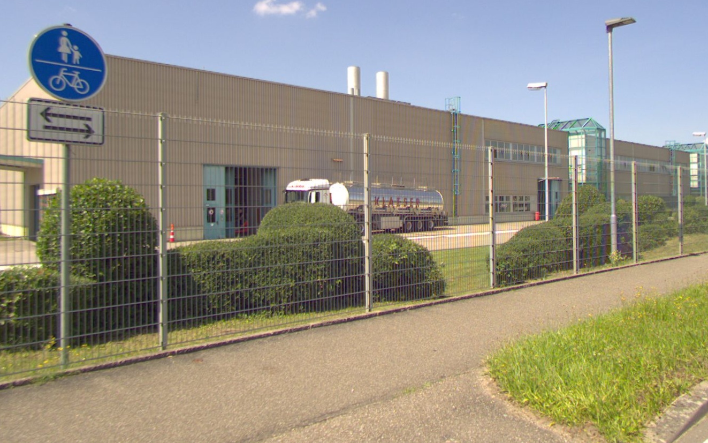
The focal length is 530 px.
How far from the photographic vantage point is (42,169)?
31474 mm

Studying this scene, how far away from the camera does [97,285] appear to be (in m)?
7.12

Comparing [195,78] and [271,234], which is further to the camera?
[195,78]

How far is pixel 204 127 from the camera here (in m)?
33.0

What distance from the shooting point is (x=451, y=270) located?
630 inches

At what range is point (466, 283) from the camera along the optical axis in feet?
44.0

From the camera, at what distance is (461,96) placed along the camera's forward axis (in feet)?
160

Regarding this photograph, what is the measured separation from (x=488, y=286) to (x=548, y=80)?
1594 centimetres

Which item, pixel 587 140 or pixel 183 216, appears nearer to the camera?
pixel 183 216

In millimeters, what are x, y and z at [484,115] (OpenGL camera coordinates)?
(13012, 10154, -52418)

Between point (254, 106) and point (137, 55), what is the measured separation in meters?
31.6

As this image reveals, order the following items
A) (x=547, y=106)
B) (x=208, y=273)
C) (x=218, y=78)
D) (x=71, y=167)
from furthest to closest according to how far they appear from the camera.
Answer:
(x=218, y=78) > (x=71, y=167) > (x=547, y=106) > (x=208, y=273)

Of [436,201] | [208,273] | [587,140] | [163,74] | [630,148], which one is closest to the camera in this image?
[436,201]

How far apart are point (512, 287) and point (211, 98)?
2622cm

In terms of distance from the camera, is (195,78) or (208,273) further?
(195,78)

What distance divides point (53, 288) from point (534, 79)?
23663mm

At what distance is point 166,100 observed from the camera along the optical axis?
3133 cm

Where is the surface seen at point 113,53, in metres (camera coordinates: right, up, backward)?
(-2.10, 1.41, -4.55)

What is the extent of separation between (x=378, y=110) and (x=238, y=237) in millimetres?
35594

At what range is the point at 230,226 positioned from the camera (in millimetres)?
5165

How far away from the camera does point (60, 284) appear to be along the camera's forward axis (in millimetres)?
6428

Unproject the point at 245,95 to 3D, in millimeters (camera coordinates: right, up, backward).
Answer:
(-7211, 8018, -34808)

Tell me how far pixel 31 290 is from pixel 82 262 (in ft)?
2.52
